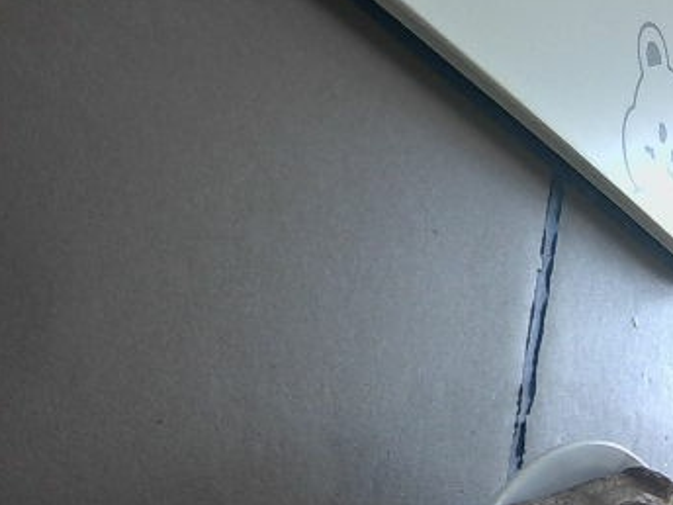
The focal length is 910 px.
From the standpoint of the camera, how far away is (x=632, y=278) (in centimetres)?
40.2

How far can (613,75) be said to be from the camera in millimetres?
397

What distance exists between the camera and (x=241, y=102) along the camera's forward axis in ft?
0.79

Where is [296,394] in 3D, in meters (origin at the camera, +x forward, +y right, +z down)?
(0.248, -0.011, 0.038)

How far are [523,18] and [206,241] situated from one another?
0.580 ft

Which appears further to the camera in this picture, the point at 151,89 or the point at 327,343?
the point at 327,343

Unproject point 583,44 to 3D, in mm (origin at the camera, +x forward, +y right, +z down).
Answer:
(377, 104, -88)

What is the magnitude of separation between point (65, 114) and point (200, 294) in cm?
5.4

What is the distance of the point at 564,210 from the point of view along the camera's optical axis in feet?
1.19

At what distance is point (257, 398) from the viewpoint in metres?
0.24

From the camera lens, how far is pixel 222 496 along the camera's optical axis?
228 millimetres

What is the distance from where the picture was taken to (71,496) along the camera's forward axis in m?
0.20

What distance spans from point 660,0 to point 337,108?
0.814 ft

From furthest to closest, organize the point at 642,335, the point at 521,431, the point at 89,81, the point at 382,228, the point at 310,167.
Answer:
the point at 642,335 > the point at 521,431 > the point at 382,228 > the point at 310,167 > the point at 89,81

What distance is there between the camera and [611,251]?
38.9cm

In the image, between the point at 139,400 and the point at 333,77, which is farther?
the point at 333,77

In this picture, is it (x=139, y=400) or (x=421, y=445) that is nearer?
(x=139, y=400)

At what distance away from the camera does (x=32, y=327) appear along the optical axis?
0.19m

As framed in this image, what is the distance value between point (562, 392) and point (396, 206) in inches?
4.64

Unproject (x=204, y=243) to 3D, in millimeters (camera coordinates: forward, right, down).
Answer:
(228, -33, -2)

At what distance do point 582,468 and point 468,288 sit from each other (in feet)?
0.23

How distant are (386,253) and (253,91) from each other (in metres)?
0.07

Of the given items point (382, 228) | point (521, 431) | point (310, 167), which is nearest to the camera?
point (310, 167)
